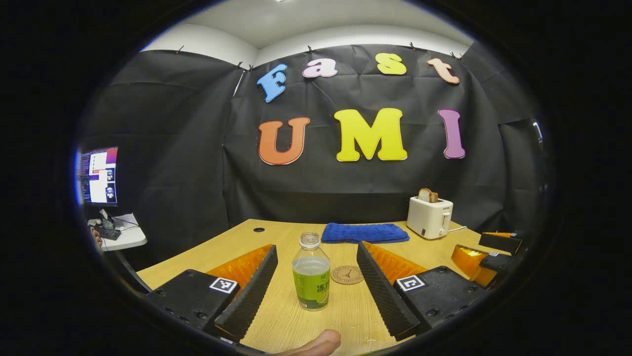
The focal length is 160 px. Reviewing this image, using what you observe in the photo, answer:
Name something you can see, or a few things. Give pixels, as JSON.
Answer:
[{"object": "small white desk", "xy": [126, 236]}, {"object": "lit monitor", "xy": [99, 176]}]

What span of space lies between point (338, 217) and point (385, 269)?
2.083 ft

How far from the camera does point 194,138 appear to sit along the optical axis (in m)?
0.657

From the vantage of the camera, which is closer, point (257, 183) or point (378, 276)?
point (378, 276)

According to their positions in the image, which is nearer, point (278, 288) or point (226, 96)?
point (278, 288)

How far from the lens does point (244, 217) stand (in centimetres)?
83.8

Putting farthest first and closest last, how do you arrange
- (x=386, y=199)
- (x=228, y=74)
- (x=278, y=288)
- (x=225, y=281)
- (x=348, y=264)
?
(x=228, y=74) → (x=386, y=199) → (x=348, y=264) → (x=278, y=288) → (x=225, y=281)

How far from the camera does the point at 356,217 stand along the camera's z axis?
0.693 metres

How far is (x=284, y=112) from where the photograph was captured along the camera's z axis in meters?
0.784

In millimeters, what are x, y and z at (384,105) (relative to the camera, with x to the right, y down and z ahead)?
(333, -420, 631)

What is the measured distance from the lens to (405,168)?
61.6cm

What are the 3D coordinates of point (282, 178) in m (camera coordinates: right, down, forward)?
(-0.164, -0.018, 0.758)

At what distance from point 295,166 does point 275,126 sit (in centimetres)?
28.9

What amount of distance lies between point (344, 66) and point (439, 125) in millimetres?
643

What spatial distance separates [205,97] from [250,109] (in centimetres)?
33.8

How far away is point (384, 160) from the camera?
25.20 inches

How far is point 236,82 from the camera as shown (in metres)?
0.850

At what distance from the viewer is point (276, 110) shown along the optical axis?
0.796 meters
